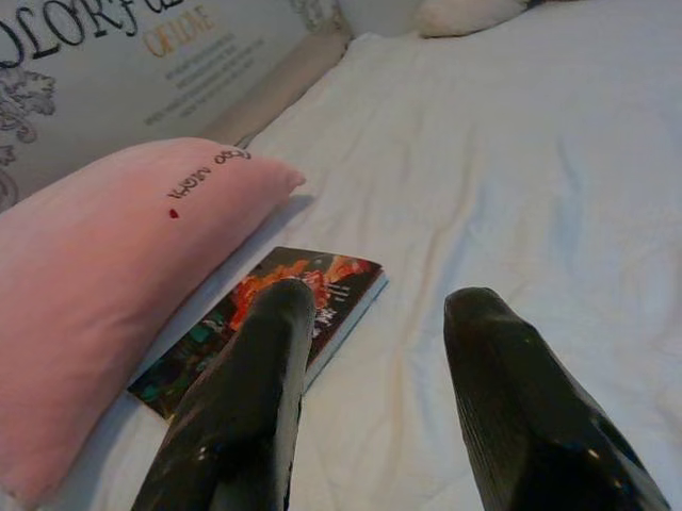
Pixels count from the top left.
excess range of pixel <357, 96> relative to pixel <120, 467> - 50 centimetres
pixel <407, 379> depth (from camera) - 31 centimetres
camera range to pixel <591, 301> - 32 centimetres
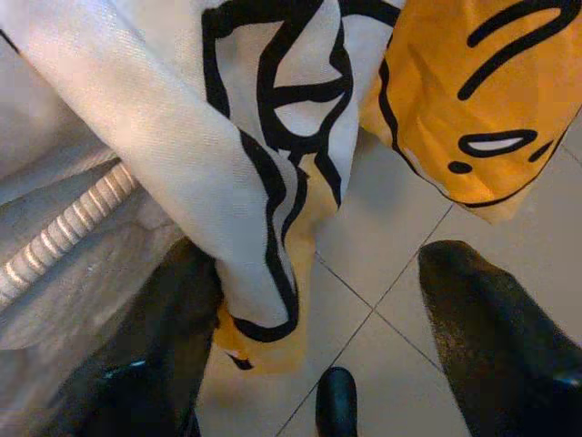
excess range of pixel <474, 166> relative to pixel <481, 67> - 3 centimetres
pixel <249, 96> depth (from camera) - 10 centimetres
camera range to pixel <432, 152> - 20 centimetres
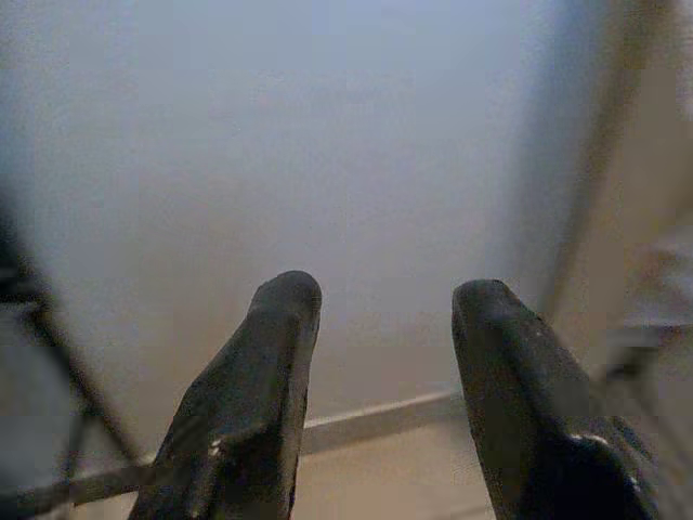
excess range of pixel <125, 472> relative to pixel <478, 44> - 32 centimetres
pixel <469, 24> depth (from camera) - 46 centimetres
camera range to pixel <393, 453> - 86 centimetres
